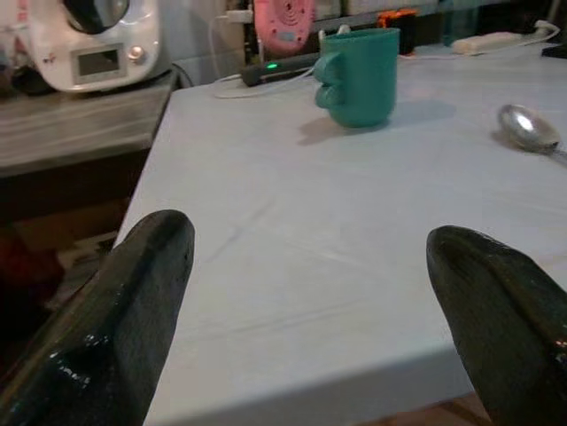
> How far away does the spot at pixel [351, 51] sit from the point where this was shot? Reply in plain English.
The distance between the camera and the spot at pixel [351, 51] comes out to 34.3 cm.
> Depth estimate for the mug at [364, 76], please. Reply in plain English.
The mug at [364, 76] sits 35.5 cm from the camera.
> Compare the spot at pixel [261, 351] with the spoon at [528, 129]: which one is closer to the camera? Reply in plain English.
Depth-wise, of the spot at pixel [261, 351] and the spoon at [528, 129], the nearer is the spot at pixel [261, 351].
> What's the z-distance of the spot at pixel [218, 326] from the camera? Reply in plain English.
The spot at pixel [218, 326] lies at roughly 17.8 cm from the camera.
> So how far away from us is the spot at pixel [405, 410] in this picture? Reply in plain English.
The range from the camera to the spot at pixel [405, 410] is 16.5 cm.
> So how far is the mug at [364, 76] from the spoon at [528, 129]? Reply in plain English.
distance from the mug at [364, 76] to the spoon at [528, 129] is roughly 15.2 cm
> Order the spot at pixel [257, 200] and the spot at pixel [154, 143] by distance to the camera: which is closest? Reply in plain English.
Of the two, the spot at pixel [257, 200] and the spot at pixel [154, 143], the one nearest the camera is the spot at pixel [257, 200].
